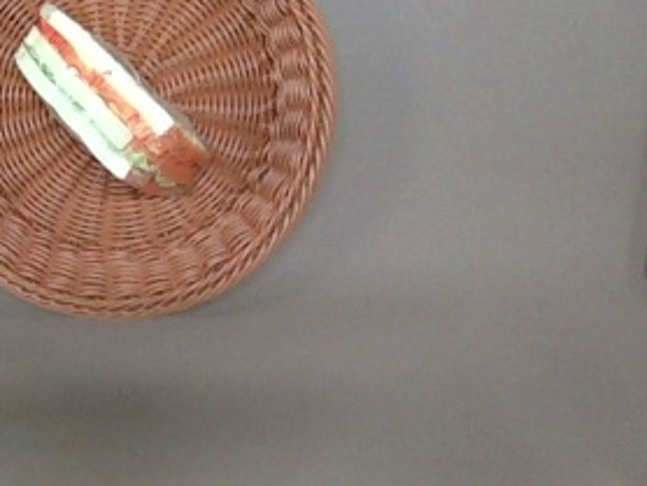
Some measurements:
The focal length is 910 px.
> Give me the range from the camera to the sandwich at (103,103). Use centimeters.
Maybe 53.3 cm.
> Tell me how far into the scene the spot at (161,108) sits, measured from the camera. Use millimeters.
I'd say 524 mm.
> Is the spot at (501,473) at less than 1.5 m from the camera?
Yes
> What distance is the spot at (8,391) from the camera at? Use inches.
Estimated at 26.2 in.
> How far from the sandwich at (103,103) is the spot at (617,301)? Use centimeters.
Somewhere around 41.4 cm.
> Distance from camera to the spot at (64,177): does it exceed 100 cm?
No
